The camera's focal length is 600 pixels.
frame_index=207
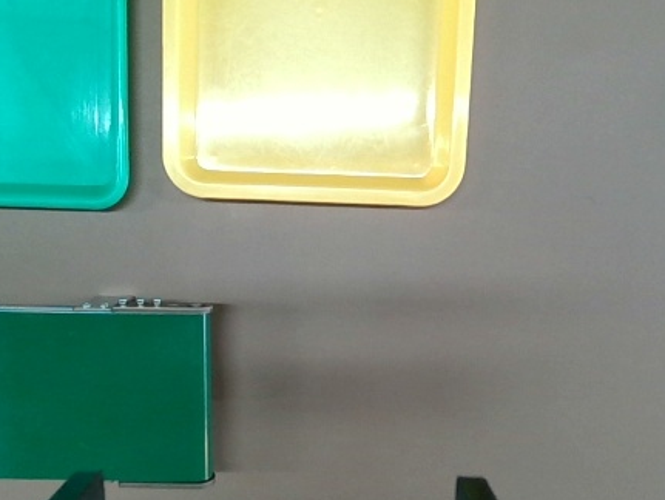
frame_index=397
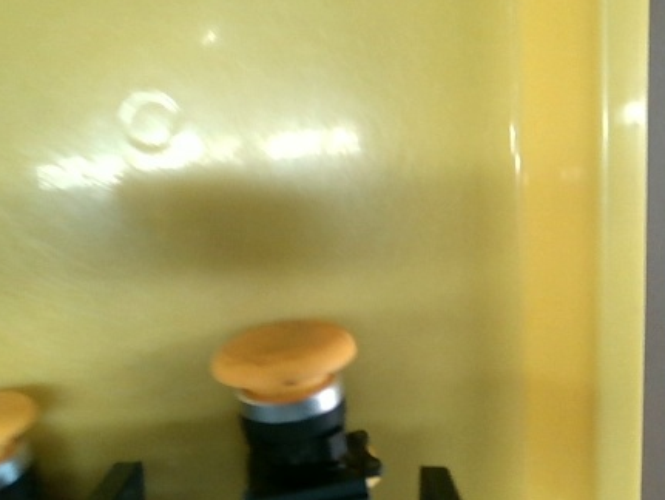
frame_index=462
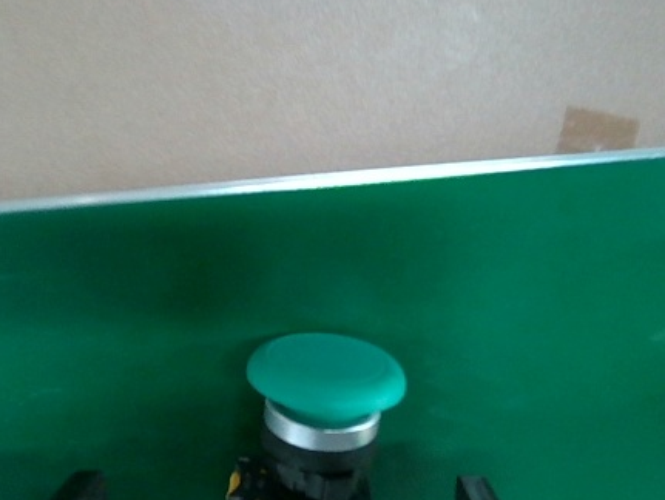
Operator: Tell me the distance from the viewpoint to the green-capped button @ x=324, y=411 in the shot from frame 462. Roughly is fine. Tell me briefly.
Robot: Somewhere near 14 cm.
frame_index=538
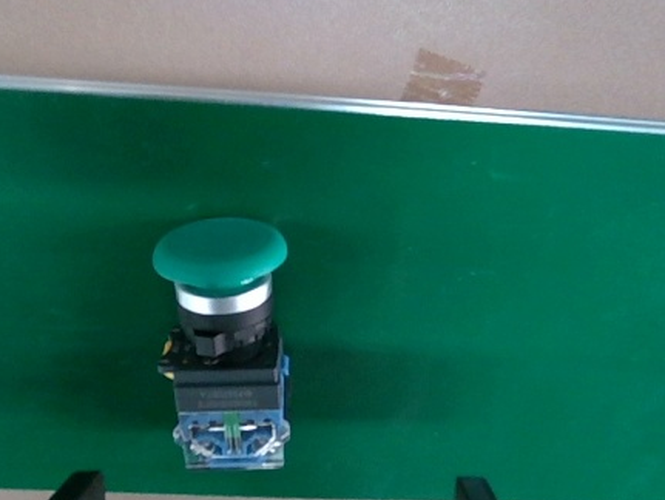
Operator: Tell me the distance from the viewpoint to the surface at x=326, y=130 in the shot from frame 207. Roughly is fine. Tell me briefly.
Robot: The camera is 55 cm from the surface at x=326, y=130 in the shot from frame 207.
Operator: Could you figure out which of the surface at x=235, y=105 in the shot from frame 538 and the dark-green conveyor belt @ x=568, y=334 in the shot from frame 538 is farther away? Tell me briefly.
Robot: Farther: the dark-green conveyor belt @ x=568, y=334 in the shot from frame 538
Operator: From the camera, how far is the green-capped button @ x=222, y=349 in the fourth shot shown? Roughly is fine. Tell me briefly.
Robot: The camera is 18 cm from the green-capped button @ x=222, y=349 in the fourth shot shown.
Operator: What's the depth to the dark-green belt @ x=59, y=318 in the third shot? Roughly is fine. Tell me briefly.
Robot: Roughly 15 cm.
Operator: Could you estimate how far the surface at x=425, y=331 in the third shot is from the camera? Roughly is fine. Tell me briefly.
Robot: 16 cm, roughly.
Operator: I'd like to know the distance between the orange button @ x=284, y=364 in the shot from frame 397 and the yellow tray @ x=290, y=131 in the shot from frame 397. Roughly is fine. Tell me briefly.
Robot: They're about 7 cm apart.
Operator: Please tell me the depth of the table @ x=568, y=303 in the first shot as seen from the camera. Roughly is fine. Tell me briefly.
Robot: Around 57 cm.
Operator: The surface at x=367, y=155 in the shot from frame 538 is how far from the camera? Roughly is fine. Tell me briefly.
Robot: Estimated at 18 cm.
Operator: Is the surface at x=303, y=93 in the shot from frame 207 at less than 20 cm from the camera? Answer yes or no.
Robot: No
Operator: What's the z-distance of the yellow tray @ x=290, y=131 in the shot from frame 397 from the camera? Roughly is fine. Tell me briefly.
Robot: The camera is 17 cm from the yellow tray @ x=290, y=131 in the shot from frame 397.
